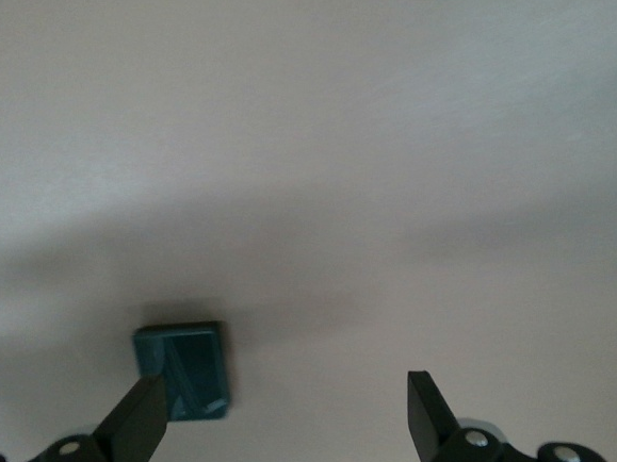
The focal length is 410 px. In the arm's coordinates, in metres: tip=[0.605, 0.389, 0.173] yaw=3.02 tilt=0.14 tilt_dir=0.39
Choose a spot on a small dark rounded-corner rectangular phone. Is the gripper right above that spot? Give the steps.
Small dark rounded-corner rectangular phone: pixel (189, 368)
Going straight down, the gripper lands at: (324, 265)
Gap right in the picture ≈ -0.111 m
Gap up in the picture ≈ -0.084 m
Picture right, in the arm's axes = (cos(yaw), sin(yaw)) = (cos(3.02), sin(3.02)) = (-0.993, 0.121)
Picture up, in the arm's axes = (-sin(yaw), cos(yaw)) = (-0.121, -0.993)
Move = gap right · picture right + gap up · picture up = -0.111 · (-0.993, 0.121) + (-0.084) · (-0.121, -0.993) = (0.120, 0.070) m
Target = tip + move = (0.605, 0.389) + (0.120, 0.070) = (0.725, 0.459) m
Distance to move = √(0.120² + 0.070²) = 0.139 m
Lined up (within 0.02 m)? 0.139 ≥ 0.02, so no
